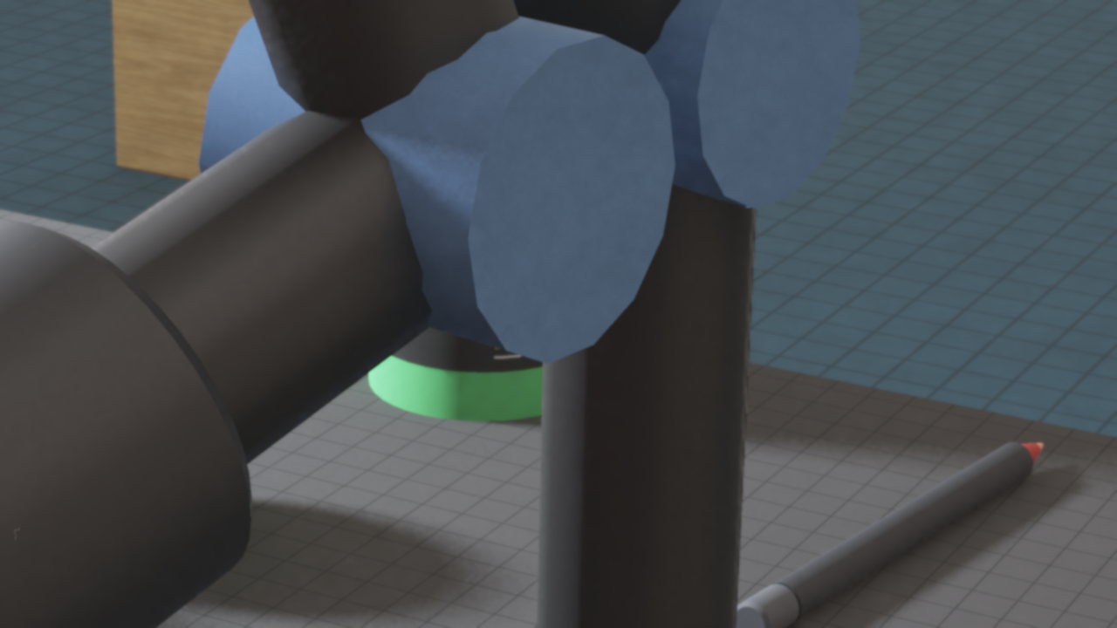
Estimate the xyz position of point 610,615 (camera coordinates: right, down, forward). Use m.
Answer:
(0.010, 0.059, 0.588)

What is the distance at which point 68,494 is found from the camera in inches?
16.11

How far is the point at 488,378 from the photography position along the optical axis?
854 millimetres

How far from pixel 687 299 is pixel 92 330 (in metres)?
0.17

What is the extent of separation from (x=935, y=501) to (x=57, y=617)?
1.353ft

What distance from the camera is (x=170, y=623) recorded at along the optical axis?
2.401 ft

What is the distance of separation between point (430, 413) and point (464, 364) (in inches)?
0.77

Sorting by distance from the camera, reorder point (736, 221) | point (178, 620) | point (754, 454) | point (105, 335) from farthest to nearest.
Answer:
point (754, 454), point (178, 620), point (736, 221), point (105, 335)

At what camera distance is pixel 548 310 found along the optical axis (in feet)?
1.55

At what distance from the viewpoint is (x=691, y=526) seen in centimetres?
58.3

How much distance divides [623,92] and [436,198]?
39 millimetres

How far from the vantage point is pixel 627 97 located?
18.74 inches

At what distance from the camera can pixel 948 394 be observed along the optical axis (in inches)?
113.65

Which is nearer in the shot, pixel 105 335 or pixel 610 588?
pixel 105 335

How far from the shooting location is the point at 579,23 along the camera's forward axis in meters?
0.53

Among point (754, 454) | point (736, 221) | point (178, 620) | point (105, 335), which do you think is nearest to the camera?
point (105, 335)

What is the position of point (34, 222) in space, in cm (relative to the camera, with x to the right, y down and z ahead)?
(-17.9, -3.1, 101.7)

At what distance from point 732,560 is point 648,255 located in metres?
0.12

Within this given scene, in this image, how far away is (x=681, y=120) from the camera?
1.759 ft

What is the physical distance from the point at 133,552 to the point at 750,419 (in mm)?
461

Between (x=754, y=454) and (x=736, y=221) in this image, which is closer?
(x=736, y=221)

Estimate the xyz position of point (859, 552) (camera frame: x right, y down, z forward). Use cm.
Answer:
(7.6, 6.1, 75.7)
